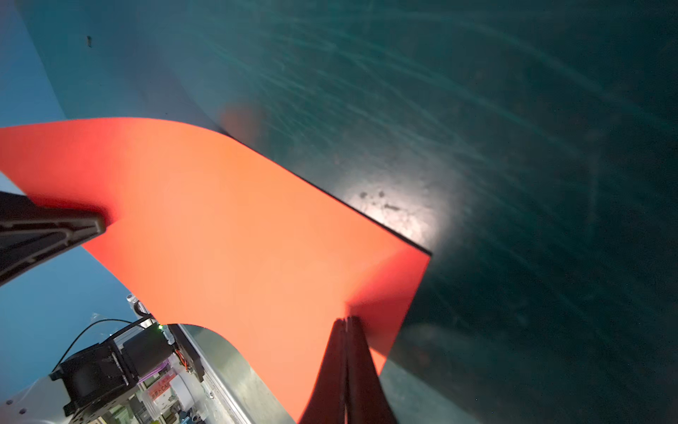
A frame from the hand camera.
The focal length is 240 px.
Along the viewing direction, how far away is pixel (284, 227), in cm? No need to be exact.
about 10 cm
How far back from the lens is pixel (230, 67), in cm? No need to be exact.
about 9 cm
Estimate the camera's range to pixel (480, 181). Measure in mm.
about 52 mm
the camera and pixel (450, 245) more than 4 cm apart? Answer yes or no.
yes
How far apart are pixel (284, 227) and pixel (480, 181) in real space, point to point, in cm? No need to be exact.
about 7 cm
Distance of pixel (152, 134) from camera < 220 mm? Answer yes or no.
yes
